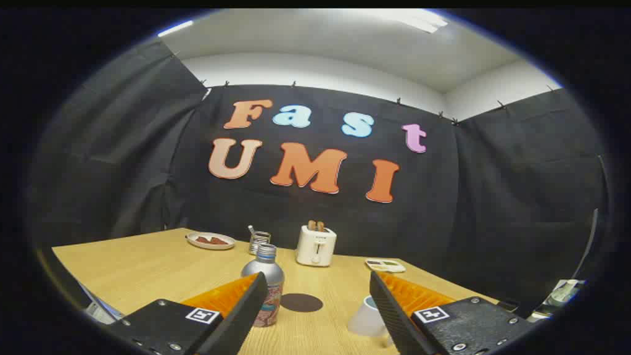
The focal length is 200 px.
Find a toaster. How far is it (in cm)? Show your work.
Pixel: (316, 245)
Edges: (298, 242), (333, 250)
Size in the image = √((333 − 298)² + (250 − 242)²) = 36 px
True size ≈ 12.7 cm
Depth = focal length × true size / size in the image = 200 × 12.7 / 36 = 70.6 cm
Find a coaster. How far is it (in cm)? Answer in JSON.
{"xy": [301, 302], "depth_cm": 38.9}
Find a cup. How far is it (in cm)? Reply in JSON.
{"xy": [367, 317], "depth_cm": 27.2}
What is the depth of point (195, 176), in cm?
98.9
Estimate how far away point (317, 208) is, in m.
0.985
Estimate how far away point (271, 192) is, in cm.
98.9
